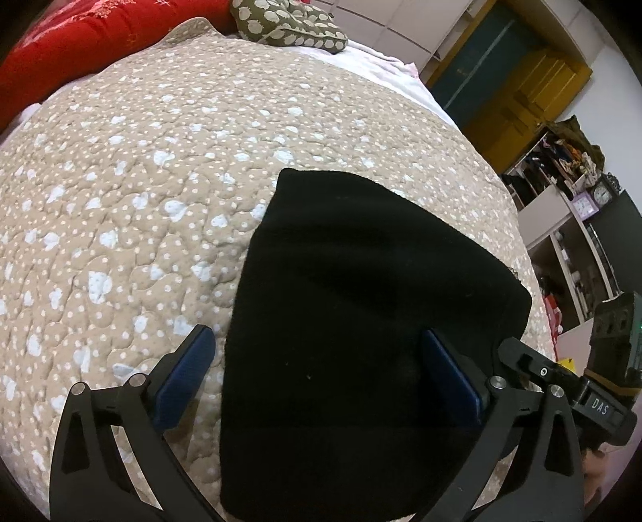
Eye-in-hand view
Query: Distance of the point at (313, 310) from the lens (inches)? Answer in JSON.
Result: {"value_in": 4.2}
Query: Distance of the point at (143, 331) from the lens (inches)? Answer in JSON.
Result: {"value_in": 3.6}
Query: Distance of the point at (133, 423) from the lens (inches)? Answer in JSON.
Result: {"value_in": 1.6}
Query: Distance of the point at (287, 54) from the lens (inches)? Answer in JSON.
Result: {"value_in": 14.5}
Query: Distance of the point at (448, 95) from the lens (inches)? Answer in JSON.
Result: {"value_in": 86.3}
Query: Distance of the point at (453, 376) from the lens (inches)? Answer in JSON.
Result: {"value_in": 2.9}
